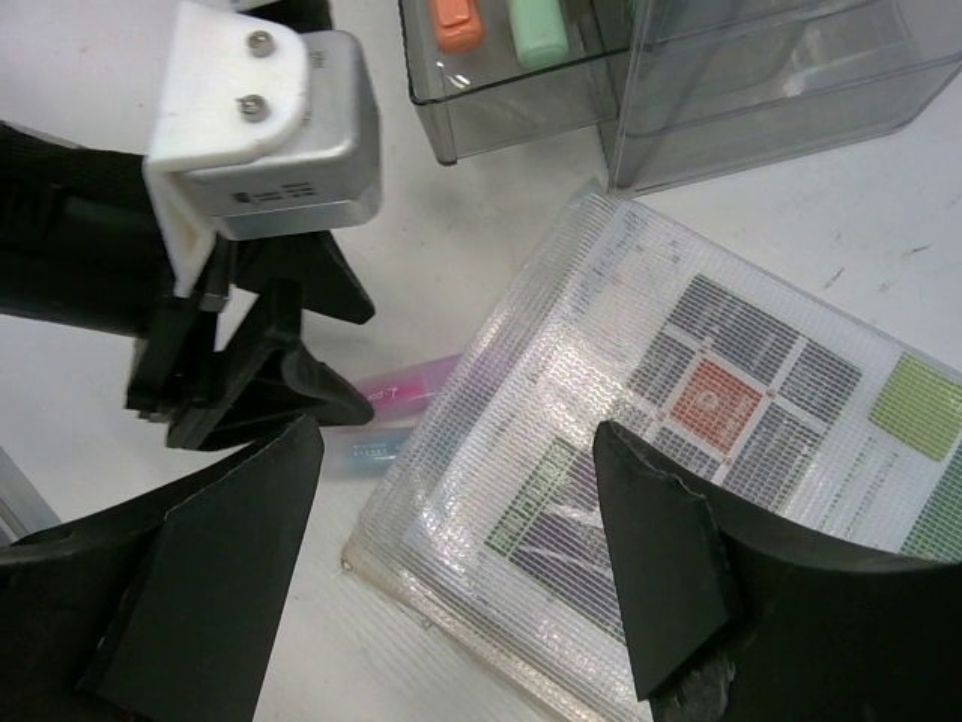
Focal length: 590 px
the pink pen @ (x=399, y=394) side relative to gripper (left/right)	Left
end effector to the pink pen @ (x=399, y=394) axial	0.095 meters
